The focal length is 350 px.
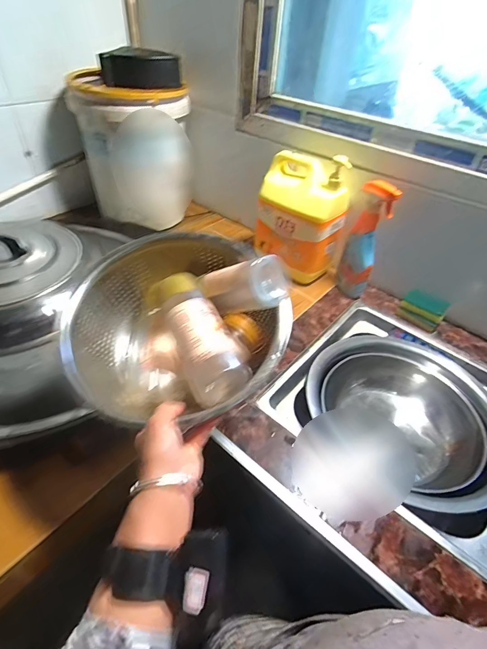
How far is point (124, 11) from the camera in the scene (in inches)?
35.31

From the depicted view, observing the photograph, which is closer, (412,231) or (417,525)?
(417,525)

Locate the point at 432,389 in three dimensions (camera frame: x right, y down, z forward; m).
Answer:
(0.380, 0.131, 0.700)

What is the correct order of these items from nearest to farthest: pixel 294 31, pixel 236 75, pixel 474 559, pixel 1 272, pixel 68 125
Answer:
1. pixel 474 559
2. pixel 1 272
3. pixel 236 75
4. pixel 68 125
5. pixel 294 31

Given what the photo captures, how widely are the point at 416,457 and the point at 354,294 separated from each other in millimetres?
385

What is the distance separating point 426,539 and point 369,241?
54.9 cm

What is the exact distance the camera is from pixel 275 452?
55.3 centimetres

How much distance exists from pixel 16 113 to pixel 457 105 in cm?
211.1

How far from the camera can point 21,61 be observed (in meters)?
0.814

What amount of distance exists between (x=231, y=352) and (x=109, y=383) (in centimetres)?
19.3

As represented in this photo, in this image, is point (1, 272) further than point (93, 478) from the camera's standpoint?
Yes

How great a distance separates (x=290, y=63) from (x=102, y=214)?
3.839ft

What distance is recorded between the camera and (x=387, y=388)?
0.757 meters

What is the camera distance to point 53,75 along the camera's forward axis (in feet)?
2.852

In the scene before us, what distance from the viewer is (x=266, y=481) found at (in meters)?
0.520

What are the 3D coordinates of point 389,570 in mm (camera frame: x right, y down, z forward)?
(187, 314, 446)

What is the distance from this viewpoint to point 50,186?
0.975 metres

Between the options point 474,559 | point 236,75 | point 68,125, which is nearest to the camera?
point 474,559

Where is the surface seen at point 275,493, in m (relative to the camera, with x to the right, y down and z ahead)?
(0.047, 0.247, 0.510)

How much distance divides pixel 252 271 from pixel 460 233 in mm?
586

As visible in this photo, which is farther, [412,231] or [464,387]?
[412,231]

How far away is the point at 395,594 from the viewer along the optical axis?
1.404 ft

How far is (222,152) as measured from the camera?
985 millimetres
